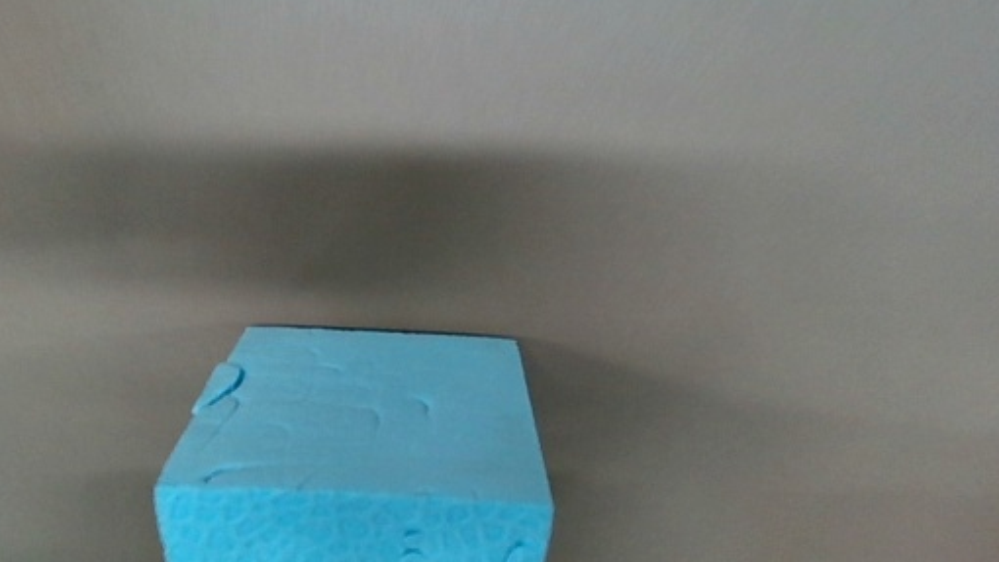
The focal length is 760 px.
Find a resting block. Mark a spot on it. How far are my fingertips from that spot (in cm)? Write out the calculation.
Where the fingertips would meet: at (365, 559), depth ≈ 16.4 cm
Resting block: at (353, 498), depth ≈ 11.5 cm
Forward = object depth − fingertip depth = 11.5 − 16.4 = -4.9 cm
Right of the fingertips ≈ 0.1 cm
Down from the fingertips ≈ -2.8 cm
Straight-line distance = √(forward² + right² + down²) = √((-4.9)² + 0.1² + (-2.8)²) = 5.6 cm
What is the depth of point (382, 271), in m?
0.167
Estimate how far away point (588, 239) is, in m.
0.165
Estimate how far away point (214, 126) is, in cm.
15.8
